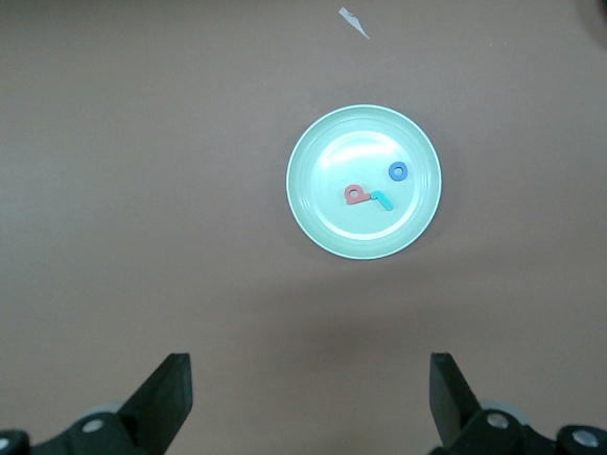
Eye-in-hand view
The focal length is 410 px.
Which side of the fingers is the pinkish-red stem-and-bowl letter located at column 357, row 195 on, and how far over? right: 36 millimeters
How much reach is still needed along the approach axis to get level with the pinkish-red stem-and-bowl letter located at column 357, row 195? ~380 millimeters
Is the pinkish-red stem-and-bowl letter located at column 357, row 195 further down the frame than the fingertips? no
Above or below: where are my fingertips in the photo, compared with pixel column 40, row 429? above
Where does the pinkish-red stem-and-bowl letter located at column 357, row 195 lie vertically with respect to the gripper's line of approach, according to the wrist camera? up: 47 millimeters
